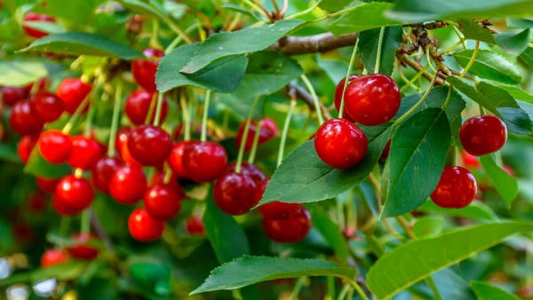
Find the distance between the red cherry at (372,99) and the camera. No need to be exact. 253 mm
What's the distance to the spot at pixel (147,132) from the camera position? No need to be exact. 331 mm
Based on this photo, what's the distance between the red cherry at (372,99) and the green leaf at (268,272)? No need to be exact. 74 mm
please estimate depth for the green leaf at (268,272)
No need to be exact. 272 mm
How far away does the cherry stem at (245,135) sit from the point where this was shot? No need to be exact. 342 mm
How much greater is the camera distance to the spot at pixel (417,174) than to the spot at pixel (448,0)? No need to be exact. 62 mm
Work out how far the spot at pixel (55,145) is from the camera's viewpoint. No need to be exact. 370 mm
